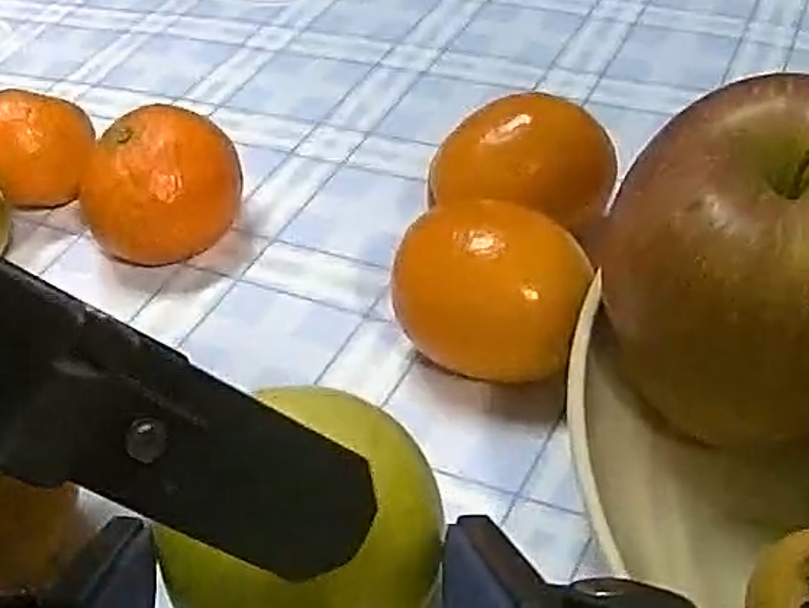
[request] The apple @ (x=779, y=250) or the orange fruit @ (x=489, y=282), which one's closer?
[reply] The apple.
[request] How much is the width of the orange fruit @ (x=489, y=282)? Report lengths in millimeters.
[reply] 39 millimeters.
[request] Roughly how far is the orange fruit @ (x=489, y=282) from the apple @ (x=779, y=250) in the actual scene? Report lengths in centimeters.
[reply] 6.2 centimeters.
